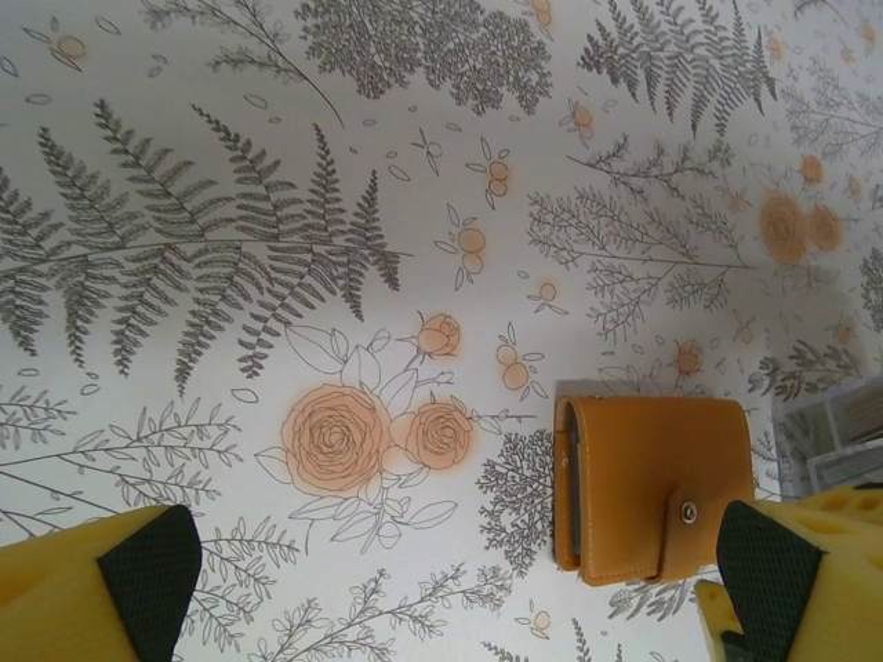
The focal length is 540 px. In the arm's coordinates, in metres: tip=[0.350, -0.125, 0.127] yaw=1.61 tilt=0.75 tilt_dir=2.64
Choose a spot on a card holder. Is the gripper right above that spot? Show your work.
Card holder: at (649, 483)
Spot straight below the gripper: (322, 478)
Error right in the image ≈ 0.136 m
Error up in the image ≈ -0.007 m
Image right, in the arm's axes = (cos(yaw), sin(yaw)) = (cos(1.61), sin(1.61)) = (-0.039, 0.999)
Image up, in the arm's axes = (-sin(yaw), cos(yaw)) = (-0.999, -0.039)
Move = error right * image right + error up * image up = 0.136 * (-0.039, 0.999) + (-0.007) * (-0.999, -0.039) = (0.002, 0.136) m
Target = tip + move = (0.350, -0.125) + (0.002, 0.136) = (0.352, 0.011) m
Distance to move = sqrt(0.002^2 + 0.136^2) = 0.136 m
Lined up (within 0.02 m)? 0.136 >= 0.02, so no
